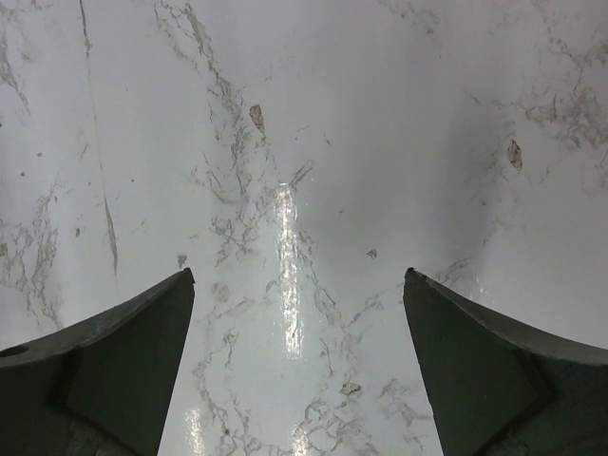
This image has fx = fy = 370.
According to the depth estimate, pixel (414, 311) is 13.9 cm from the camera.
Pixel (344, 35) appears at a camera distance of 18.0 cm.
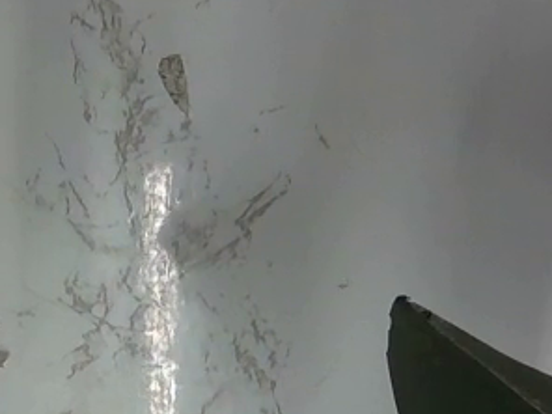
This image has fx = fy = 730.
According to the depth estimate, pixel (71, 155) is 19.8 cm from the camera.
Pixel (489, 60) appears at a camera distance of 17.5 cm.
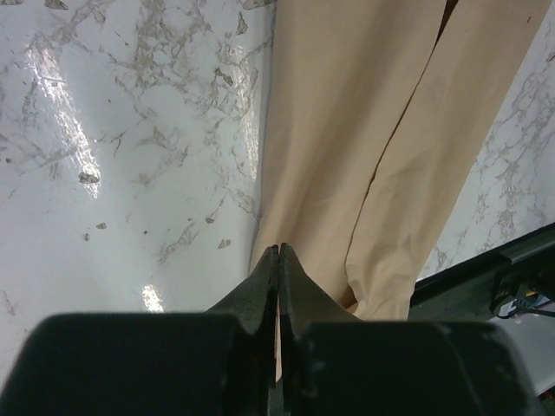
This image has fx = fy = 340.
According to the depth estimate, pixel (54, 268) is 21.9 cm from the camera.
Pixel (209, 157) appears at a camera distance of 22.6 cm.
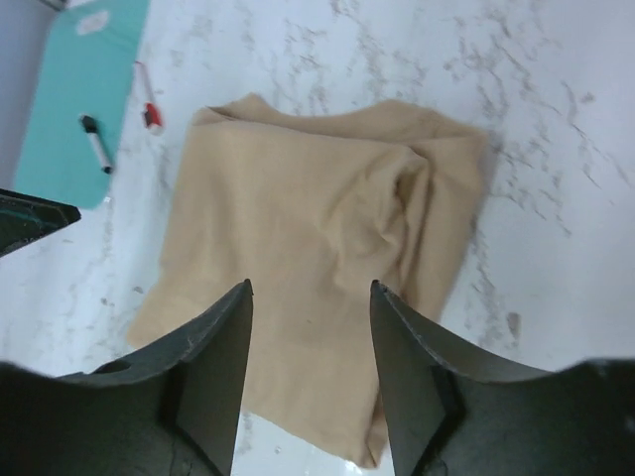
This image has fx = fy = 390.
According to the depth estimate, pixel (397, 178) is 24.6 cm from the camera.
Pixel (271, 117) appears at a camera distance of 35.5 cm.
